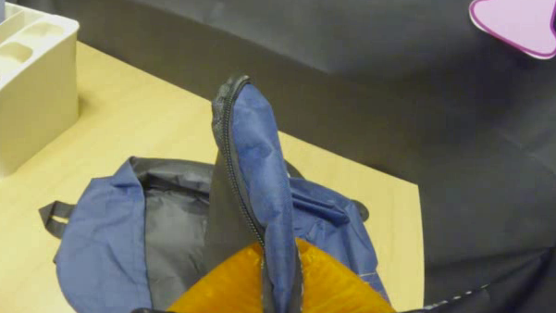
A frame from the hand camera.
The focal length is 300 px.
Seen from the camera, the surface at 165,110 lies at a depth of 594 mm.
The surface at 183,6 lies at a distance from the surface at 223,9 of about 99 mm.
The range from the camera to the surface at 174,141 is 535 mm.
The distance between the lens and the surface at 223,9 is 496 mm.
